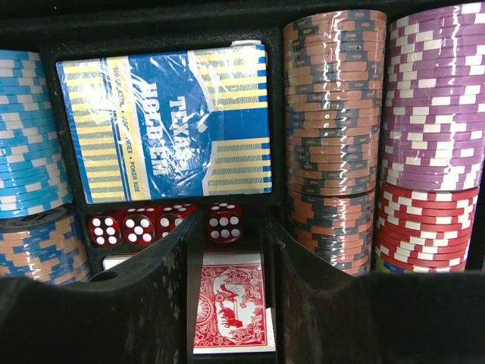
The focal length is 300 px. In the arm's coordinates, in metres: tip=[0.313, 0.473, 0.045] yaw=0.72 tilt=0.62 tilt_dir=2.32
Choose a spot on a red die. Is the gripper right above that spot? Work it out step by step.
Red die: at (224, 215)
Spot straight below the gripper: (233, 223)
Offset right in the image ≈ -0.004 m
Offset up in the image ≈ 0.005 m
Image right, in the arm's axes = (cos(yaw), sin(yaw)) = (cos(0.72), sin(0.72)) = (0.752, 0.659)
Image up, in the arm's axes = (-sin(yaw), cos(yaw)) = (-0.659, 0.752)
Move = offset right × image right + offset up × image up = -0.004 × (0.752, 0.659) + 0.005 × (-0.659, 0.752) = (-0.006, 0.001) m
Goal = tip + move = (0.313, 0.473) + (-0.006, 0.001) = (0.307, 0.474) m
Length of the move = √((-0.006)² + 0.001²) = 0.006 m
Lined up (within 0.02 m)? 0.006 < 0.02, so yes
